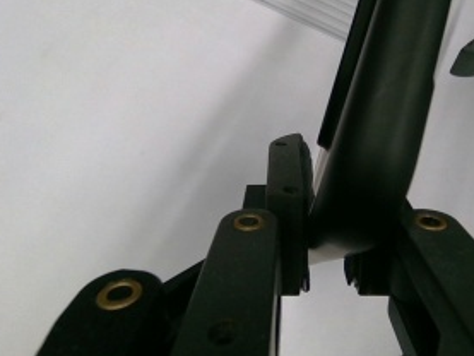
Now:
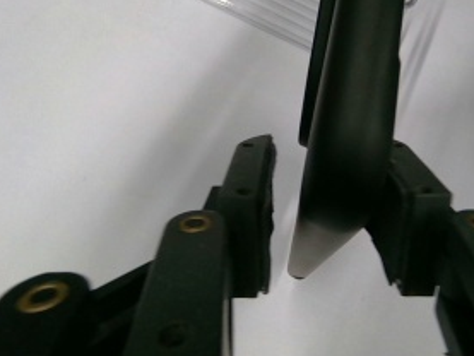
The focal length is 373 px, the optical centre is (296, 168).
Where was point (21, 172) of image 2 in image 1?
[87, 148]
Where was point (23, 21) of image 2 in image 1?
[83, 15]
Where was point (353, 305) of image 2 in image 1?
hidden
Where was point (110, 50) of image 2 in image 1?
[160, 40]
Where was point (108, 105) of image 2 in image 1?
[161, 89]
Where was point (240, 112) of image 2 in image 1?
[279, 95]
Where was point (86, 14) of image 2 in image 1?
[138, 8]
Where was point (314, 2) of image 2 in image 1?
out of view
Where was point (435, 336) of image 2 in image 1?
hidden
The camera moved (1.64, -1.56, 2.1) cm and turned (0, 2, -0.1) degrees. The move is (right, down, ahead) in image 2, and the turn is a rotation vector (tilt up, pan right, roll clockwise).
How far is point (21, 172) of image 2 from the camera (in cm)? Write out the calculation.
In image 1: (87, 148)
Lens distortion: small
Without the rotation = (87, 148) rotated by (0, -2, 0.1) degrees = (70, 147)
Shift in x = 70 - 21 = 49 px
Pixels from centre = 70 - 296 = -226 px
Depth = (focal length * move right - pixels from centre * move ahead) / shift = (373 * 1.64 - (-226) * 2.1) / 49 = (611.72 - (-474.6)) / 49 = 1086.32 / 49 = 22.2 cm
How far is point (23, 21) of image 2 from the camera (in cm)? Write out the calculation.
In image 1: (83, 15)
Lens distortion: small
Without the rotation = (83, 15) rotated by (0, -2, 0.1) degrees = (66, 11)
Shift in x = 66 - 23 = 43 px
Pixels from centre = 66 - 296 = -230 px
Depth = (focal length * move right - pixels from centre * move ahead) / shift = (373 * 1.64 - (-230) * 2.1) / 43 = (611.72 - (-483)) / 43 = 1094.72 / 43 = 25.5 cm
